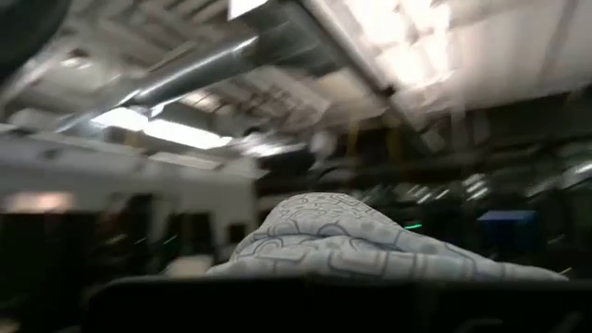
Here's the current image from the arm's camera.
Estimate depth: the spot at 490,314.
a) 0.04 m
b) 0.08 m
a
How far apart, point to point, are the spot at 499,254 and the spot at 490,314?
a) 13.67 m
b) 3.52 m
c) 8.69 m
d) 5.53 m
b
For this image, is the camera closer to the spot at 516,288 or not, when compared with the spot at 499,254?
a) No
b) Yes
b
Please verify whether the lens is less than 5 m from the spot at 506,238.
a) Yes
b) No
a
